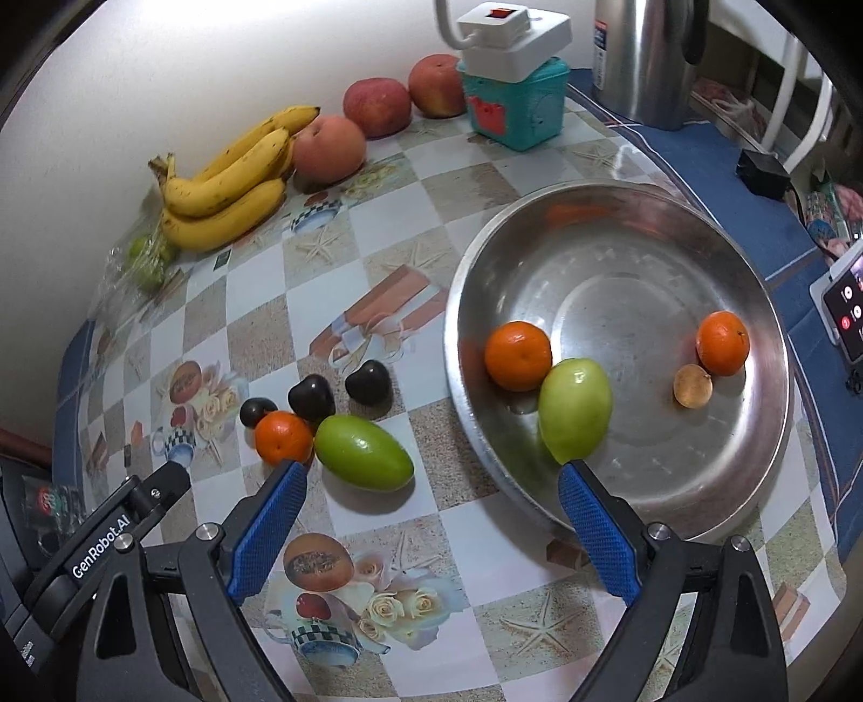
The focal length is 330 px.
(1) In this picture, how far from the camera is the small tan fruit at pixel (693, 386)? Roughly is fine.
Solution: The small tan fruit at pixel (693, 386) sits about 14 centimeters away.
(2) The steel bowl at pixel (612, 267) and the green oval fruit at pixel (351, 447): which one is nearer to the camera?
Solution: It looks like the green oval fruit is nearer.
